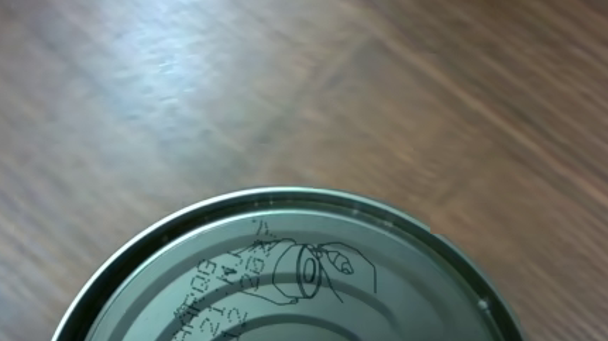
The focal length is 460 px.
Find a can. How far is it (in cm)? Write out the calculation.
Position in the image: (287, 286)
Opposite edges: (58, 329), (519, 327)
Size in the image = sqrt((519 - 58)^2 + (329 - 327)^2) = 461 px
Actual size ≈ 7.2 cm
Depth = focal length * actual size / size in the image = 460 * 7.2 / 461 = 7.2 cm
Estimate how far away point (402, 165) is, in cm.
10.0
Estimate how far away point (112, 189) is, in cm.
10.4
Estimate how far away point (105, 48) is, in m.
0.105
